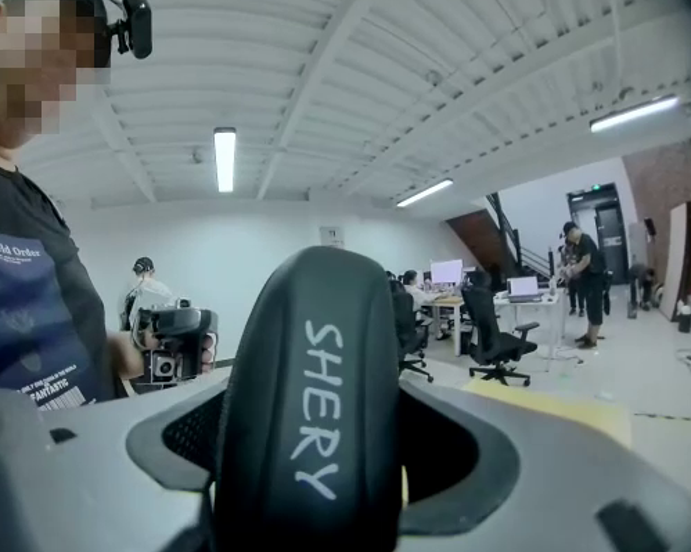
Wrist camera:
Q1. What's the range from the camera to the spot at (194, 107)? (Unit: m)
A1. 1.308m

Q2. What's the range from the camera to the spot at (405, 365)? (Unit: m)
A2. 2.249m

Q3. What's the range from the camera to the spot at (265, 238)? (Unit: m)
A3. 3.162m

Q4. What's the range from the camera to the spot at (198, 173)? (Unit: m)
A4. 2.304m

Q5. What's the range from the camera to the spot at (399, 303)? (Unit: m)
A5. 1.980m

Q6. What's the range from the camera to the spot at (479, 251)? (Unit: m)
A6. 5.924m

